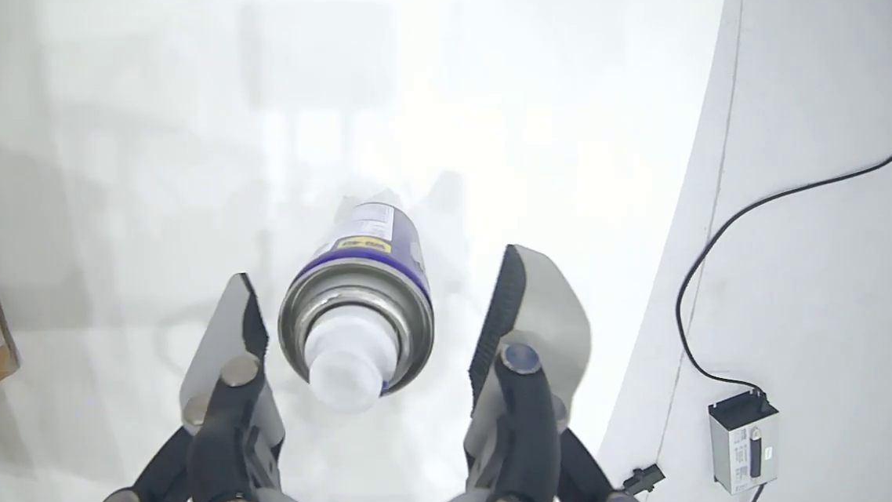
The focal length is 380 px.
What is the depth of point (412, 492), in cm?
24.3
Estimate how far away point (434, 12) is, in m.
0.16
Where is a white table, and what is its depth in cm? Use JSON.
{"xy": [133, 36], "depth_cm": 16.2}
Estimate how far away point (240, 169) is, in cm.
18.1
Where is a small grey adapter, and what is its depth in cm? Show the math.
Pixel: (743, 438)
Edges: (711, 444), (778, 439)
Apparent span = sqrt((778 - 711)**2 + (444 - 439)**2) = 67 px
True span ~ 14.1 cm
Depth = focal length * true span / apparent span = 380 * 14.1 / 67 = 80.0 cm
